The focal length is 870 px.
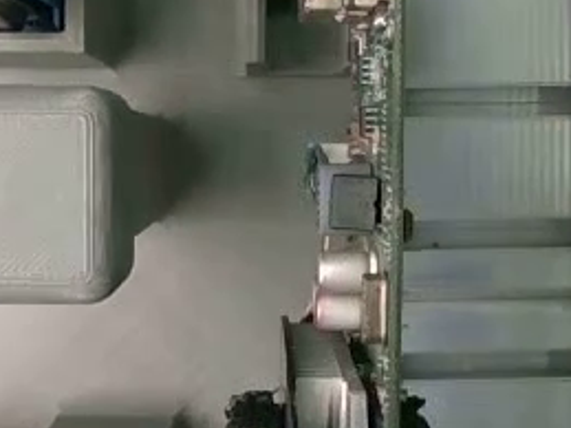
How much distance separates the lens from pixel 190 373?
25.9cm

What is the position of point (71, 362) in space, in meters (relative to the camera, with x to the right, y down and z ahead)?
(-0.063, 0.044, 0.257)

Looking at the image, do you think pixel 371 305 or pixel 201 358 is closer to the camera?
pixel 371 305

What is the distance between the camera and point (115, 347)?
0.257m

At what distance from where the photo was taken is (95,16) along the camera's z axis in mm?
218

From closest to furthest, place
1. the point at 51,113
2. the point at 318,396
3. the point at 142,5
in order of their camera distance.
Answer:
the point at 51,113 < the point at 318,396 < the point at 142,5

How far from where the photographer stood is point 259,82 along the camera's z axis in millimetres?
252

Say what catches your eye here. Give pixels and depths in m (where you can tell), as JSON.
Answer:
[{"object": "gpu", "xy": [364, 146]}, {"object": "tray", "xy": [184, 365], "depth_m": 0.259}]

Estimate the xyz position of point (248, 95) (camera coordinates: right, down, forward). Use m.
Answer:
(-0.011, -0.035, 0.252)

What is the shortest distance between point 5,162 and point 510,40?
183mm

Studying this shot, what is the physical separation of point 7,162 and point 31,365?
15.9 centimetres

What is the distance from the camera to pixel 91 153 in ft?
0.369

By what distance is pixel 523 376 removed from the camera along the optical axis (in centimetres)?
26.6

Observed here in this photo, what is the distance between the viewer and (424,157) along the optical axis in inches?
10.21

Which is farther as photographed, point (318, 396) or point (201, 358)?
point (201, 358)

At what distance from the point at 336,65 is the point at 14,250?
14.5 centimetres

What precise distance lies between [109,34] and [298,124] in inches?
2.36

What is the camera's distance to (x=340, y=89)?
0.253 meters
